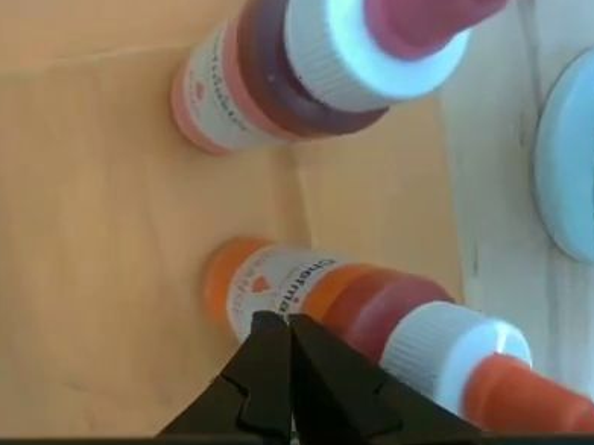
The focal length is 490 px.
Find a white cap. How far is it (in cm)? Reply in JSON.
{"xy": [354, 76], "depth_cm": 7.6}
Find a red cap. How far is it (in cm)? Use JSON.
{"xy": [426, 2], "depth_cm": 6.6}
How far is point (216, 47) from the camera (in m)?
0.110
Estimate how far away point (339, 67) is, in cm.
7.7
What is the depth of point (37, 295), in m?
0.155
